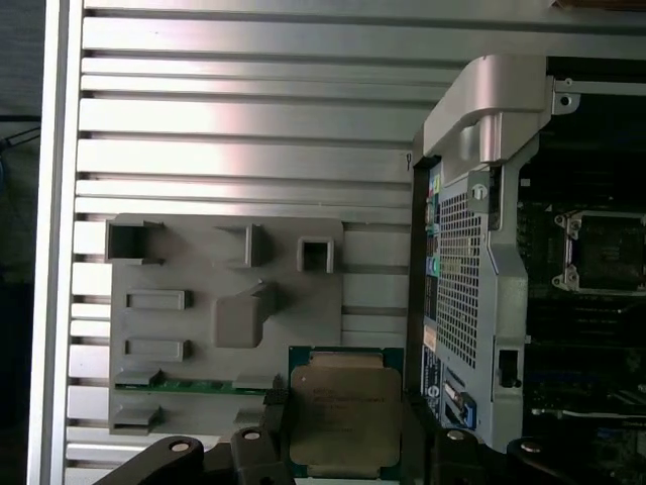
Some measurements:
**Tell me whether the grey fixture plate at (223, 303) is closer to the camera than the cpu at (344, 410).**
No.

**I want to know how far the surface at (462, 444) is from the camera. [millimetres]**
~105 millimetres.

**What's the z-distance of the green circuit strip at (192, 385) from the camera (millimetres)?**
~363 millimetres.

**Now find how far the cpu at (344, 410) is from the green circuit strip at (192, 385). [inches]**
~10.0 inches.

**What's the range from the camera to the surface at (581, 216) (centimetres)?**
~35.8 centimetres.

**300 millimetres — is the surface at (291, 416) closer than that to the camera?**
Yes.

